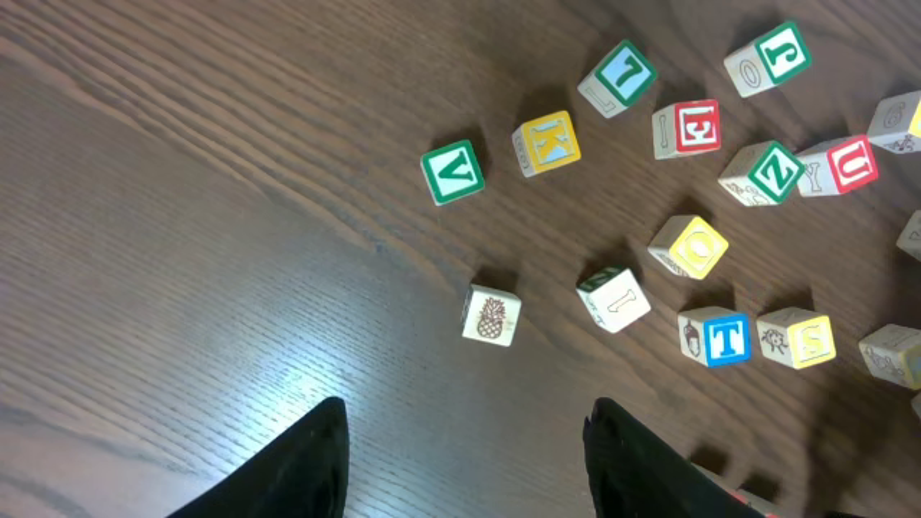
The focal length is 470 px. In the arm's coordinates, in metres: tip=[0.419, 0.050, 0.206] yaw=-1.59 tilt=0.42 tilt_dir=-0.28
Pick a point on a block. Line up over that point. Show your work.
Block: at (619, 81)
Going straight down, the gripper lands at: (424, 294)
Offset right in the picture ≈ 0.113 m
Offset up in the picture ≈ 0.132 m
Picture right, in the arm's axes = (cos(yaw), sin(yaw)) = (cos(-1.59), sin(-1.59)) = (-0.019, -1.000)
Picture up, in the arm's axes = (-sin(yaw), cos(yaw)) = (1.000, -0.019)
Move = offset right × picture right + offset up × picture up = 0.113 × (-0.019, -1.000) + 0.132 × (1.000, -0.019) = (0.130, -0.116) m
New position = tip + move = (0.419, 0.050) + (0.130, -0.116) = (0.549, -0.066) m
Length of the move = √(0.130² + (-0.116)²) = 0.174 m
Lined up before moving (within 0.02 m)? 0.174 ≥ 0.02, so no
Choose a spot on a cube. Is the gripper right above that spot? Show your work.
Cube: at (766, 64)
Going straight down, the gripper lands at: (424, 294)
Offset right in the picture ≈ 0.208 m
Offset up in the picture ≈ 0.147 m
Picture right, in the arm's axes = (cos(yaw), sin(yaw)) = (cos(-1.59), sin(-1.59)) = (-0.019, -1.000)
Picture up, in the arm's axes = (-sin(yaw), cos(yaw)) = (1.000, -0.019)
Move = offset right × picture right + offset up × picture up = 0.208 × (-0.019, -1.000) + 0.147 × (1.000, -0.019) = (0.143, -0.211) m
New position = tip + move = (0.419, 0.050) + (0.143, -0.211) = (0.562, -0.161) m
Length of the move = √(0.143² + (-0.211)²) = 0.255 m
Lined up (within 0.02 m)? 0.255 ≥ 0.02, so no
